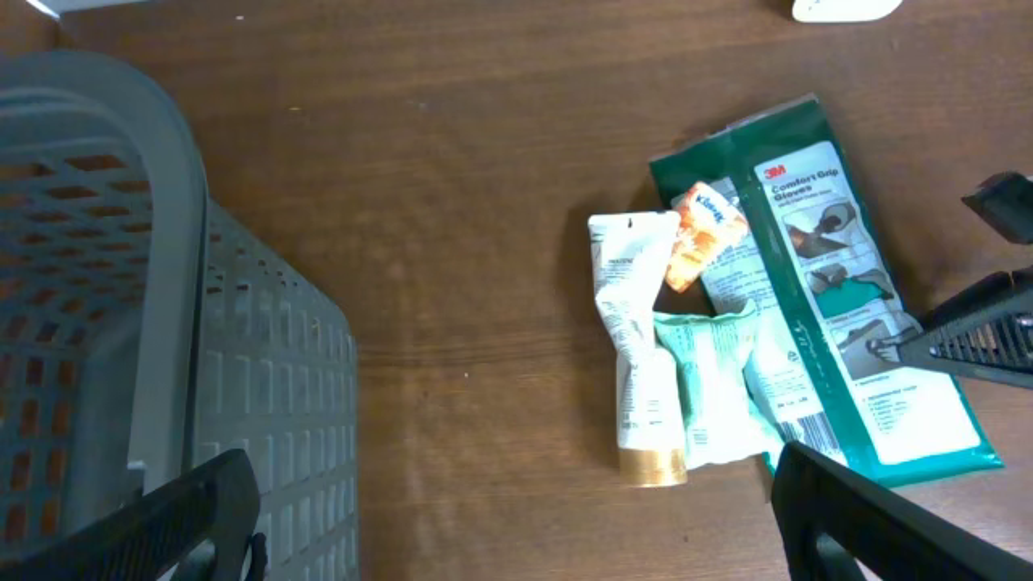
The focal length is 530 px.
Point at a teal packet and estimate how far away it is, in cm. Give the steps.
Location: (877, 412)
Endpoints: (725, 131), (904, 484)
Size in pixels = √((904 − 725)² + (484 − 131)²) = 396 px
Actual size ≈ 30.5 cm
Depth = focal length × actual size ÷ size in pixels = 530 × 30.5 ÷ 396 = 40.8 cm
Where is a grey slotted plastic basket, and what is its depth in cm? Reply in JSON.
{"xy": [178, 347], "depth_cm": 16.5}
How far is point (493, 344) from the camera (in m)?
0.44
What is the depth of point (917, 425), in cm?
38.2
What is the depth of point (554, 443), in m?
0.42
